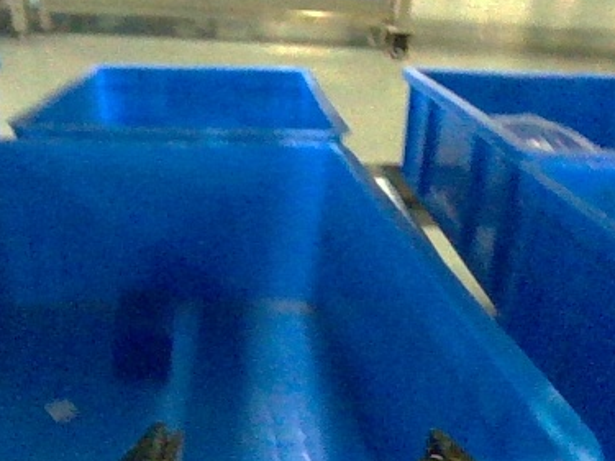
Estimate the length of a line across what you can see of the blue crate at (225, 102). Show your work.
Real size ≈ 31.8 cm
Endpoints: (46, 101), (329, 104)
Size in the image = √((329 - 46)² + (104 - 101)²) = 283 px
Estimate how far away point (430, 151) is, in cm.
88.6
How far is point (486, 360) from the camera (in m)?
0.282
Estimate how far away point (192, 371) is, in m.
0.542
